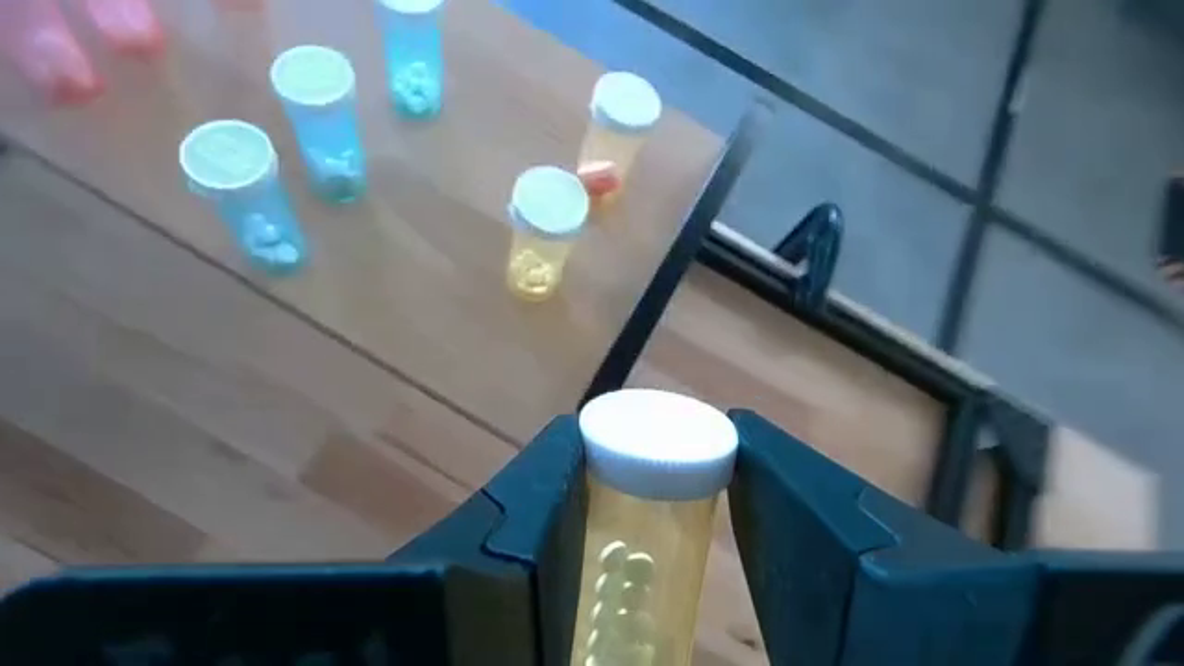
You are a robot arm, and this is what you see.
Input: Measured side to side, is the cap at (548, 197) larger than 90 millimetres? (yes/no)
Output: No.
